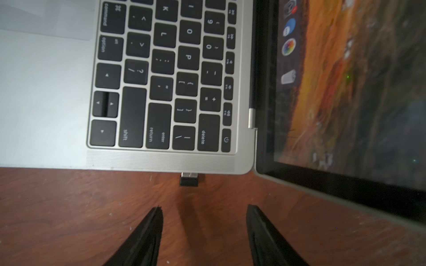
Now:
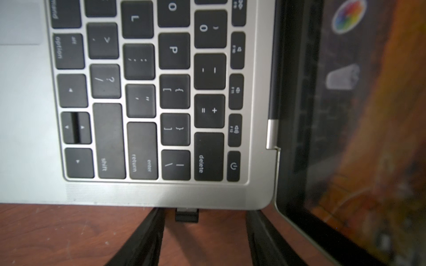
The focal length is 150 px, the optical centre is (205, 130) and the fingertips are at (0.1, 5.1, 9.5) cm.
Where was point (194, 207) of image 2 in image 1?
[196, 172]
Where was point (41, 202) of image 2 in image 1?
[60, 167]
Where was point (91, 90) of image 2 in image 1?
[124, 76]
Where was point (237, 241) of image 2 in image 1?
[226, 207]
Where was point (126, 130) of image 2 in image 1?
[148, 108]
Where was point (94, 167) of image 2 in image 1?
[116, 136]
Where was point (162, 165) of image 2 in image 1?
[173, 137]
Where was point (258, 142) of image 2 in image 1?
[243, 123]
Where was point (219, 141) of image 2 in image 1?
[216, 121]
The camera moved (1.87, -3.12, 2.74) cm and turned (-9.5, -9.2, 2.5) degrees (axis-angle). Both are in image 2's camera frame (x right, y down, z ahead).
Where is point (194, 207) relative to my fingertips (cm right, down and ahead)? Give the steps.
Match in image 1: (196, 172)
Lens distortion: small
Without the rotation = (196, 172) rotated by (9.5, 9.2, -2.5) degrees = (221, 146)
Disparity in y = 146 − 207 = -61 px
Pixels from centre = 146 − 130 = 16 px
Depth = (focal length × move down − pixels from centre × move ahead) / disparity = (150 × (-3.12) − 16 × 2.74) / (-61) = (-468 − 43.84) / (-61) = -511.84 / (-61) = 8.4 cm
Right of the camera ≈ -0.6 cm
Down from the camera ≈ 4.0 cm
Offset = (right, down, depth) − fingertips = (-0.6, 4.0, 8.4) − (0.1, 5.1, 9.5) = (-0.7, -1.1, -1.1) cm
Is that point where the fingertips would close? maybe
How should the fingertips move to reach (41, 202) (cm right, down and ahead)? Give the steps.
Match in image 1: (60, 167)
Lens distortion: small
Without the rotation = (60, 167) rotated by (9.5, 9.2, -2.5) degrees = (105, 143)
Disparity in x = 105 − 41 = 64 px
Pixels from centre = 105 − 205 = -100 px
Depth = (focal length × move right − pixels from centre × move ahead) / disparity = (150 × 1.87 − (-100) × 2.74) / 64 = (280.5 − (-274)) / 64 = 554.5 / 64 = 8.7 cm
Right of the camera ≈ -9.5 cm
Down from the camera ≈ 3.9 cm
Offset = (right, down, depth) − fingertips = (-9.5, 3.9, 8.7) − (0.1, 5.1, 9.5) = (-9.6, -1.2, -0.8) cm
Is that point where the fingertips would close? no
